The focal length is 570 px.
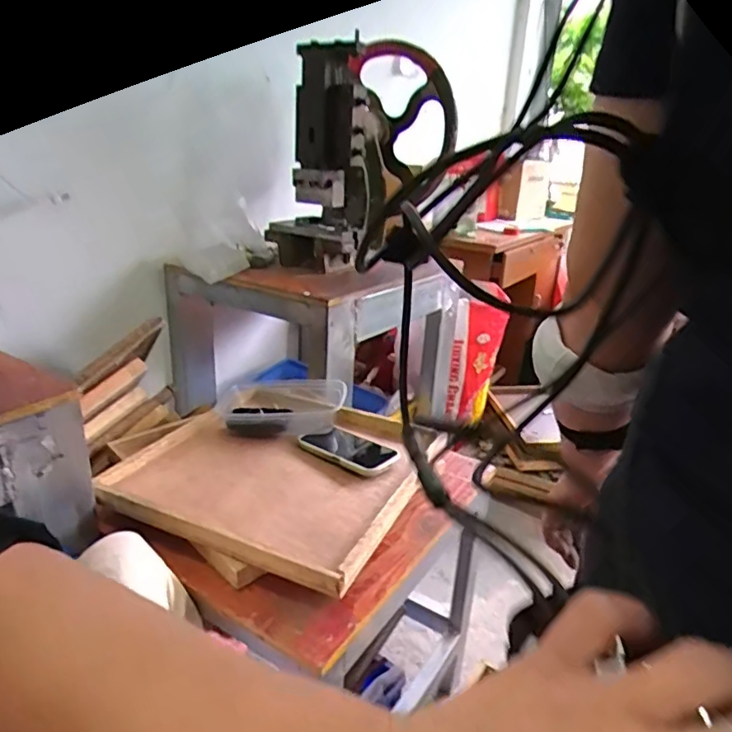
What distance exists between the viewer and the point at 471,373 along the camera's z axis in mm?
1648

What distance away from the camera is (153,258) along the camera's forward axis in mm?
1361

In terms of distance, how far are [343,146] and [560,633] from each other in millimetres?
1196

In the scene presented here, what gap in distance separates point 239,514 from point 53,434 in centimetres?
25.1

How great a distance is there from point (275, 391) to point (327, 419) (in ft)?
0.478

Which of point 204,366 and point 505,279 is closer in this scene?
point 204,366

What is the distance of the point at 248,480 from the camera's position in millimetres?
831

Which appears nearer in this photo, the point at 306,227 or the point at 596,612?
the point at 596,612

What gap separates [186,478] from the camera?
2.816 ft

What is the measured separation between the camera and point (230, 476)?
824mm

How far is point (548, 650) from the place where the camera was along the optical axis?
17.0 centimetres

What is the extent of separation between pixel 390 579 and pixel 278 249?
822mm

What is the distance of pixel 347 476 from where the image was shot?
86.3cm

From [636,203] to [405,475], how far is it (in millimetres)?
646

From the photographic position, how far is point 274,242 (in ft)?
4.175

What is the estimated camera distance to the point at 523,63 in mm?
2359

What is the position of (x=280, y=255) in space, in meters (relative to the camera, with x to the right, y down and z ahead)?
(-0.198, -0.256, 1.315)

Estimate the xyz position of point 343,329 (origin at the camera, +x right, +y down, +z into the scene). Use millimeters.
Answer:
(-45, -73, 1120)

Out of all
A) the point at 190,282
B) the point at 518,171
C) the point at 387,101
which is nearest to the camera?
the point at 190,282

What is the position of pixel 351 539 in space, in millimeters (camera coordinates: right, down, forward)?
(-18, 217, 706)

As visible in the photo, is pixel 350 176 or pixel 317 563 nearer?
pixel 317 563

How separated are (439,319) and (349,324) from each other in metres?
0.413

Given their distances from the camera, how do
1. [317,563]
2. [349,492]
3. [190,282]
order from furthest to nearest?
[190,282] > [349,492] > [317,563]
